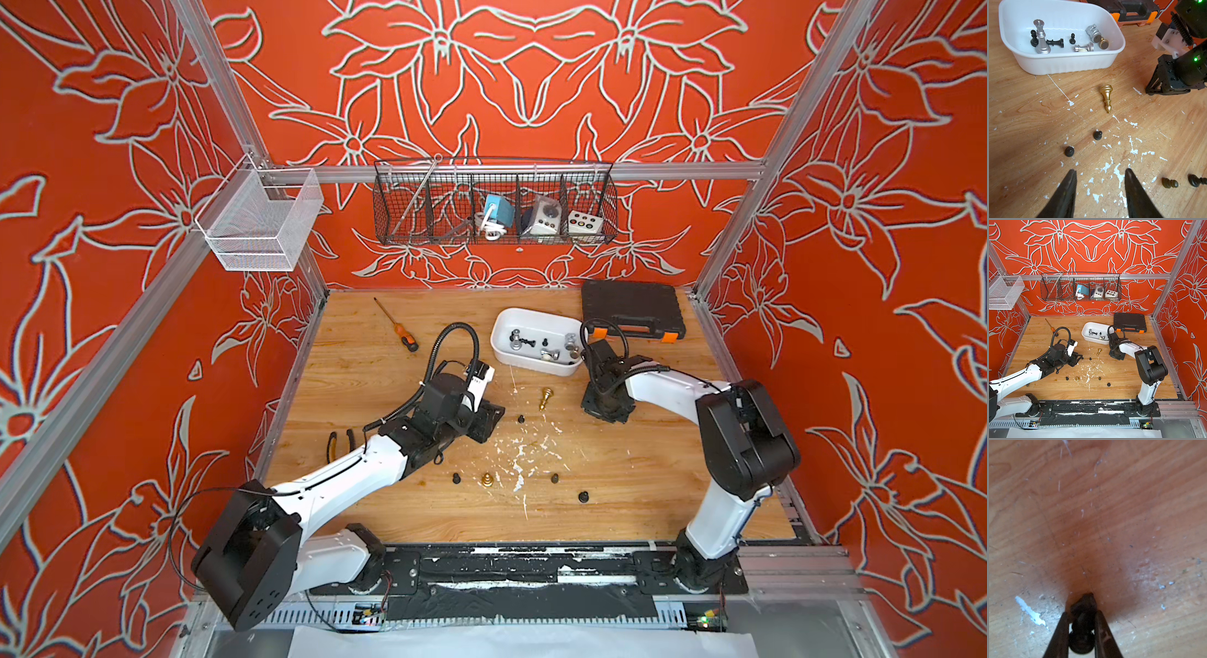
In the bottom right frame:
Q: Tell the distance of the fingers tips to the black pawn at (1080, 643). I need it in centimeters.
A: That's about 1.3 centimeters.
